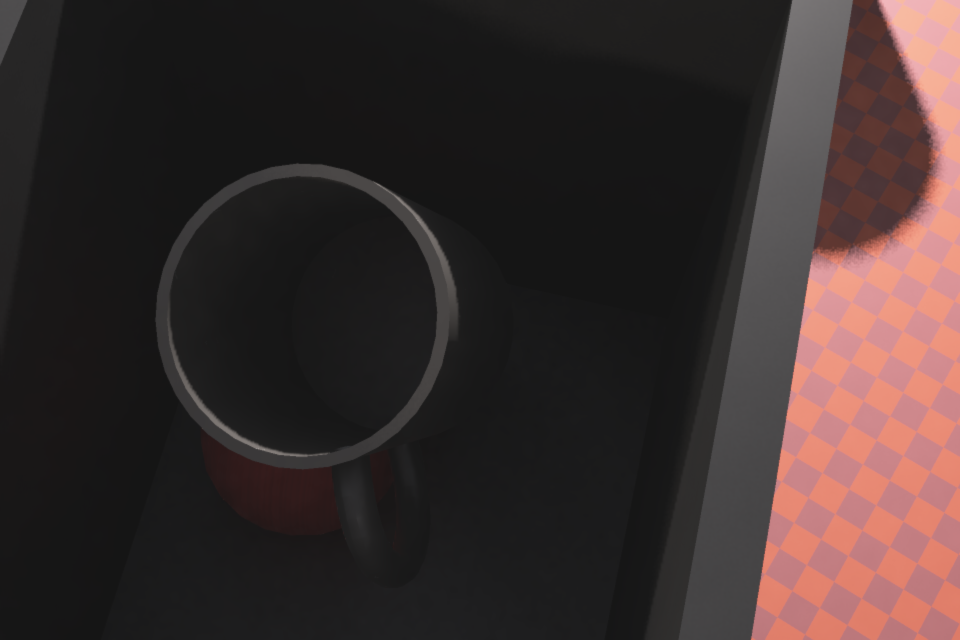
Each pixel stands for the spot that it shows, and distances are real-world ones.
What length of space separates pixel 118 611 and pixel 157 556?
0.91 inches

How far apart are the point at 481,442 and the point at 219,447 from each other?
106 mm

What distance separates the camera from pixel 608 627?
465 mm

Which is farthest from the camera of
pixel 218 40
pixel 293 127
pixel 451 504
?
pixel 451 504

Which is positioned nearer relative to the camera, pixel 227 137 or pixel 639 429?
pixel 227 137

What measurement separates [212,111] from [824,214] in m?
0.246

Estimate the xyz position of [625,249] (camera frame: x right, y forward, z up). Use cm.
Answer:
(5.1, 46.6, 2.5)

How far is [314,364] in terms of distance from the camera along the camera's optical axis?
42.2cm

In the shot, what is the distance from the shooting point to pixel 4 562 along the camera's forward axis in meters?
0.370

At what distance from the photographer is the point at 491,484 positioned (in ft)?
1.614

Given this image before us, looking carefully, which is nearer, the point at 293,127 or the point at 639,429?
the point at 293,127

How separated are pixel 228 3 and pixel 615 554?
23.6cm

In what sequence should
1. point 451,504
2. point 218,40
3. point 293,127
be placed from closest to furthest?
1. point 218,40
2. point 293,127
3. point 451,504

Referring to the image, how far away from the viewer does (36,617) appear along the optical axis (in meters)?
0.404

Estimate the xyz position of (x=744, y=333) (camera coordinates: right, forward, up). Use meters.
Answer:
(0.056, 0.282, -0.003)

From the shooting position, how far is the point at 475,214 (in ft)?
1.536

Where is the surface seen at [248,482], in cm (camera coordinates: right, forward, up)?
(-7.4, 43.0, -5.2)

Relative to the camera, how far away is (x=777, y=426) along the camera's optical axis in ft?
0.901

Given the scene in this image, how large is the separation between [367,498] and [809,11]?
157 mm

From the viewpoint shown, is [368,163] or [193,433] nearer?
[368,163]

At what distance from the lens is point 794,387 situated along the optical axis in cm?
50.9

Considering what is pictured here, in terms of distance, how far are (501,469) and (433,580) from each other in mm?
48

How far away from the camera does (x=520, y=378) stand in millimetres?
506
